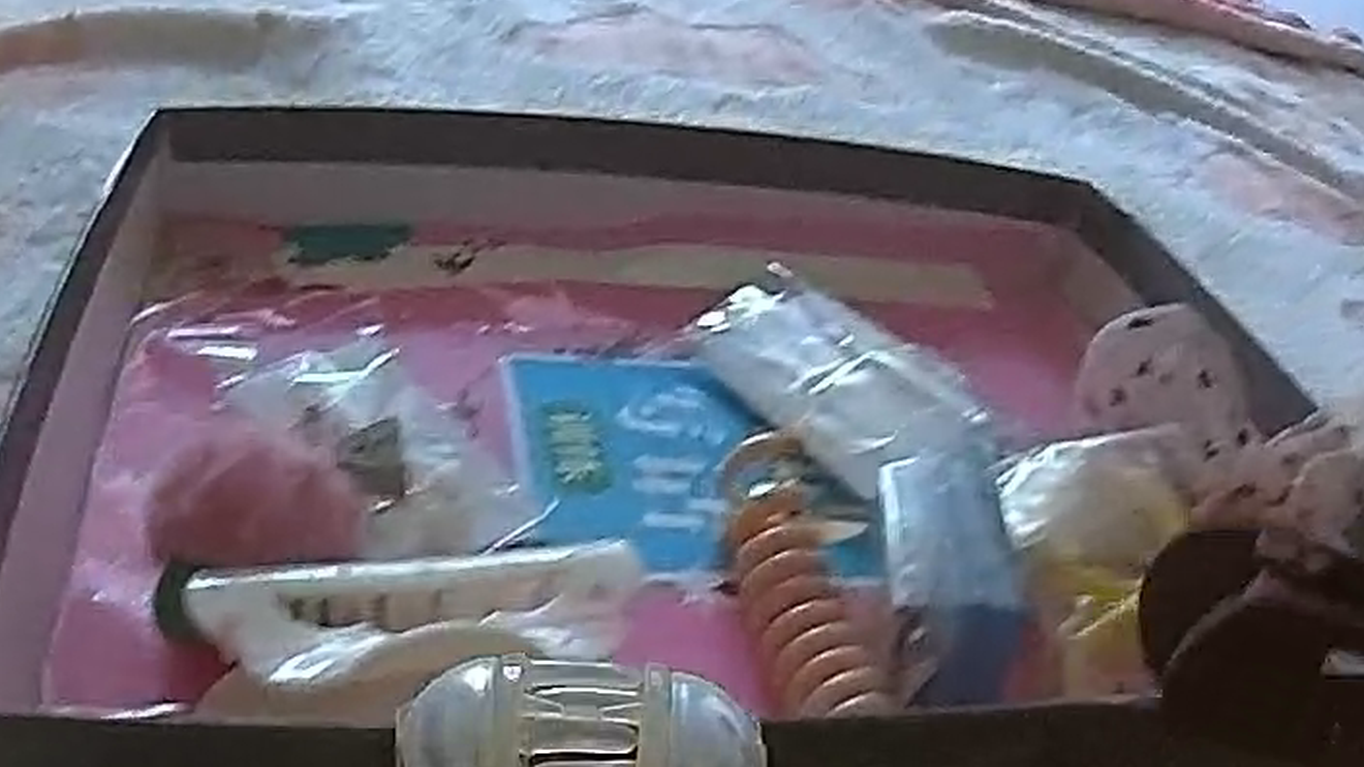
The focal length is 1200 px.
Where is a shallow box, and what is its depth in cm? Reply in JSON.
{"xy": [367, 214], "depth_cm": 33.7}
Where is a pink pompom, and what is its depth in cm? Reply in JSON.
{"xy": [248, 494], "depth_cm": 19.5}
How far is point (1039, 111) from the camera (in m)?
0.541
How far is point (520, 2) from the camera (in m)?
0.522
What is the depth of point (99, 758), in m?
0.152
